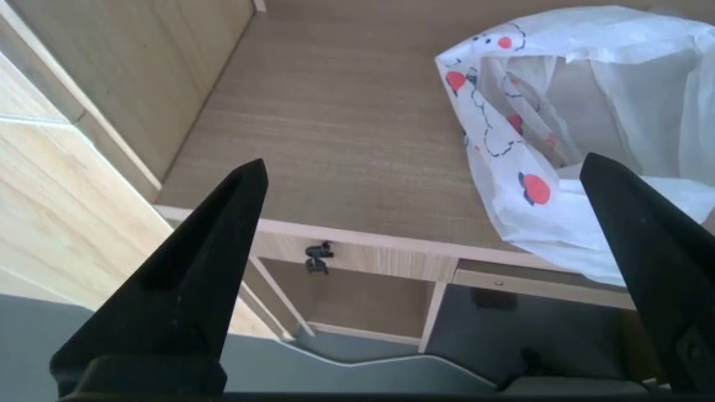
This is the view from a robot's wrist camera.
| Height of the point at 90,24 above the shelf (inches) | 6.2 |
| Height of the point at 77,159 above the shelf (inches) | 2.3 |
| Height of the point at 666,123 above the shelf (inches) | 1.1 |
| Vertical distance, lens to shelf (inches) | 13.8 |
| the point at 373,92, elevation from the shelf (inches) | 0.0 |
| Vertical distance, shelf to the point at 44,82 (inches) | 5.8 |
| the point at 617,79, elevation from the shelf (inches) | 0.6 |
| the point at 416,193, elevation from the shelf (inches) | 0.0 |
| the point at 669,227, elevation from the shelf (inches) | 10.6 |
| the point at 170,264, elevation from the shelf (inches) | 10.6 |
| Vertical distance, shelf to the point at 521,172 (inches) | 3.4 |
